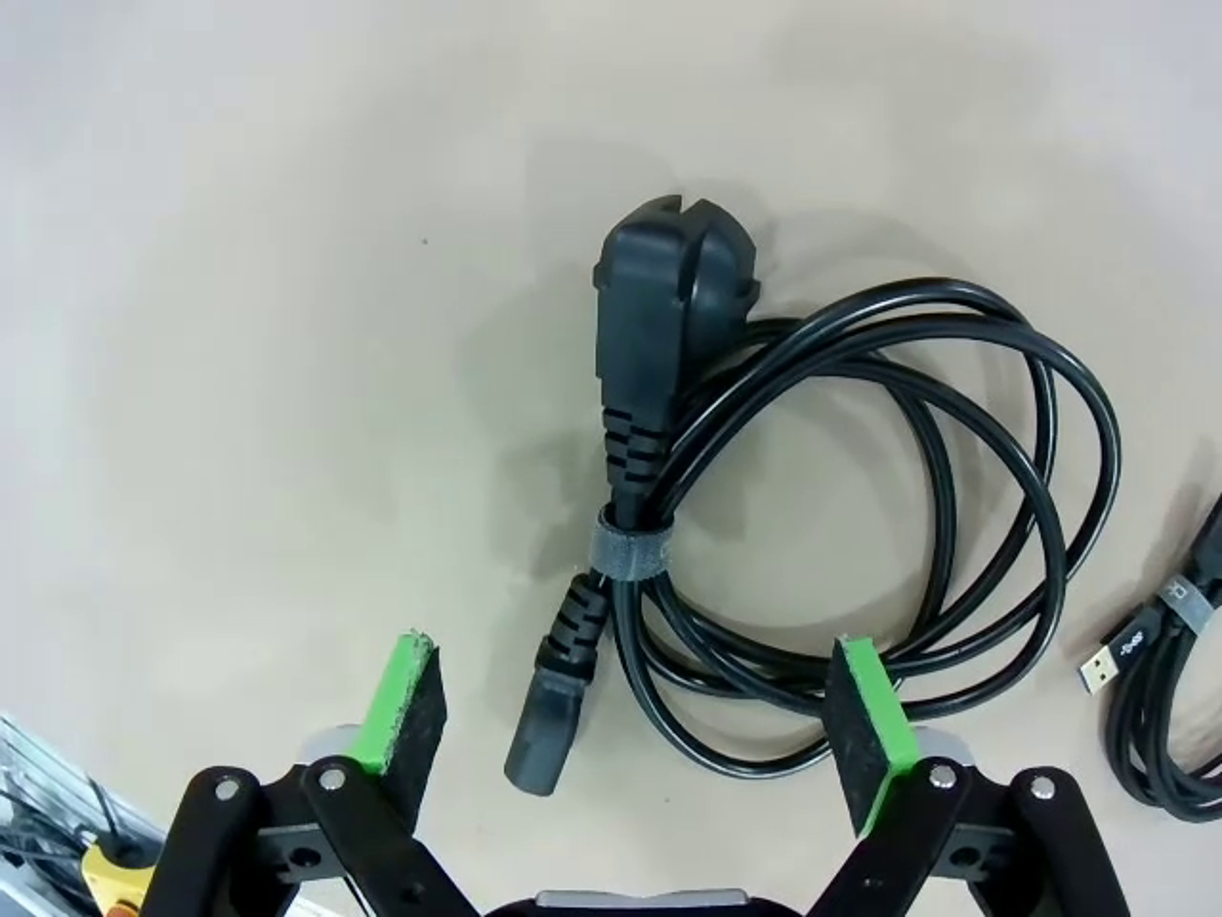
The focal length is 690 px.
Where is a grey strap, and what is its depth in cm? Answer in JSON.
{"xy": [629, 551], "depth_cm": 16.2}
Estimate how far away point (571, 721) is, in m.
0.175
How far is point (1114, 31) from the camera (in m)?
0.140
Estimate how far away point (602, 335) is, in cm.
13.4
